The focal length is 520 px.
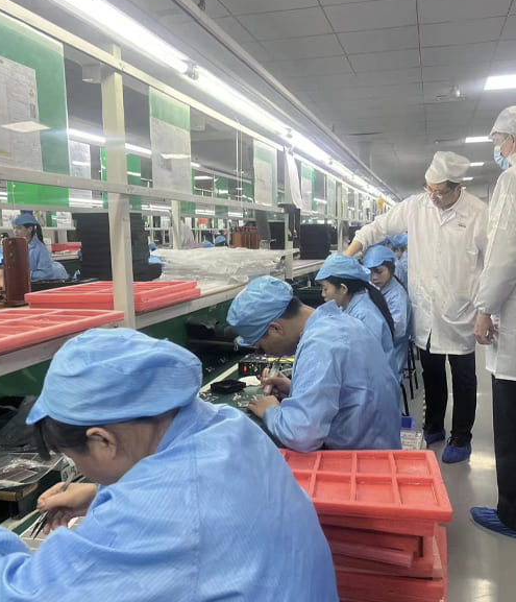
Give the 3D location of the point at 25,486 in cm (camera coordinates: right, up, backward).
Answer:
(-57, -46, -131)

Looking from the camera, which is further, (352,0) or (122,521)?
(352,0)

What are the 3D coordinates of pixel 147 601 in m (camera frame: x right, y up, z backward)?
(-0.15, -0.42, -0.74)

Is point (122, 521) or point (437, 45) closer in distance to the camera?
point (122, 521)

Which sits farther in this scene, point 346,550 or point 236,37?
point 236,37

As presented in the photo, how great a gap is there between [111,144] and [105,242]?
1132mm

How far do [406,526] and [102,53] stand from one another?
5.25 ft

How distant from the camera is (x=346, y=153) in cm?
503

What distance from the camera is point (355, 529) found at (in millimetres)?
1430

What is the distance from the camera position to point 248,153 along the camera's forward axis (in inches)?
115

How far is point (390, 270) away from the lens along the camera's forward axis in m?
3.87

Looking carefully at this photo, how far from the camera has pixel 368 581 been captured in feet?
4.76

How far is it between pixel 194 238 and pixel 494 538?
262 inches

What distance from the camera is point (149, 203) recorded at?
18.7 ft

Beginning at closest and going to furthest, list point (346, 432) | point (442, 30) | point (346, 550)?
point (346, 550)
point (346, 432)
point (442, 30)

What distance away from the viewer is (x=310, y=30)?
4.46m

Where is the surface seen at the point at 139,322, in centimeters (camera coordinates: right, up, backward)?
(-40, -7, -178)

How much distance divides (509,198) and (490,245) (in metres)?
0.22

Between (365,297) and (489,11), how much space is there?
2893 millimetres

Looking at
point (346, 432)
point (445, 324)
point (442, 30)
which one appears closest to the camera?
point (346, 432)

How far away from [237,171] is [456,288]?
5.19 feet

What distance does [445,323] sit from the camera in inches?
133

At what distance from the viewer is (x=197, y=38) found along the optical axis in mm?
4601
